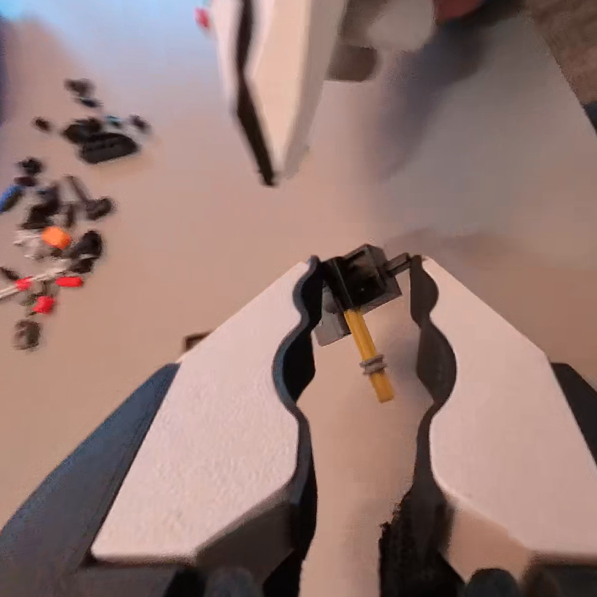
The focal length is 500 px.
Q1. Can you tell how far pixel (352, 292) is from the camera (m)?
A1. Approximately 0.152 m.

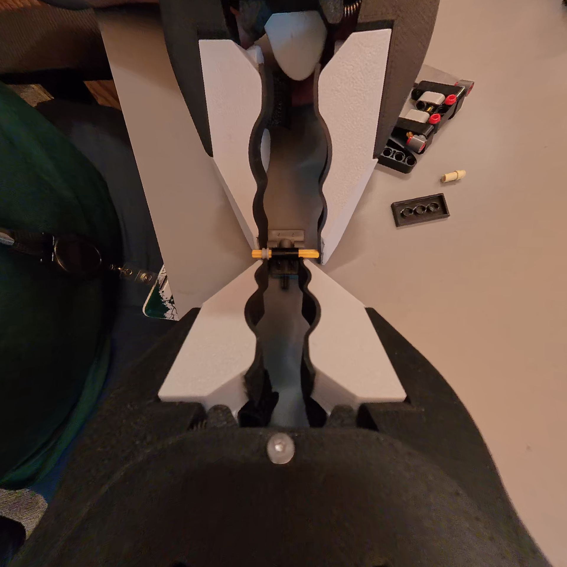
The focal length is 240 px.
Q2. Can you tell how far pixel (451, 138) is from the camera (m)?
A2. Approximately 0.159 m.

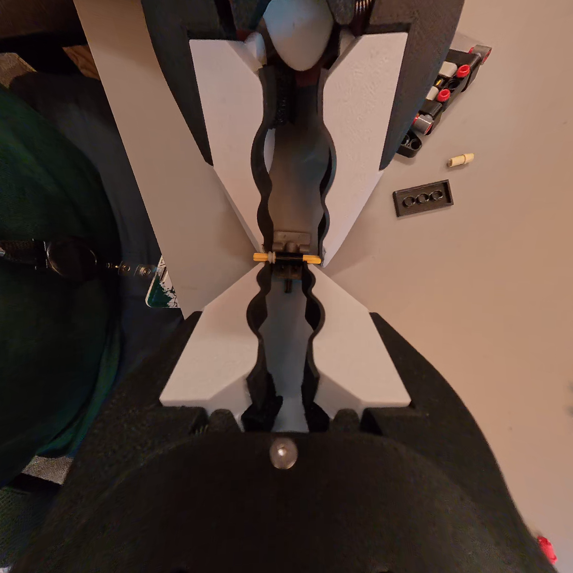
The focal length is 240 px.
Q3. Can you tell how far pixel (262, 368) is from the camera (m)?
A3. Approximately 0.073 m.

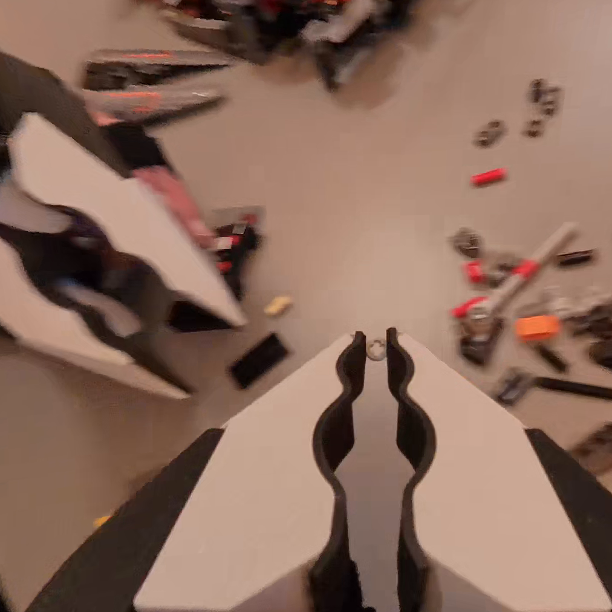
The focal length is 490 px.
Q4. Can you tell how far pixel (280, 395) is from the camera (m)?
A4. Approximately 0.103 m.

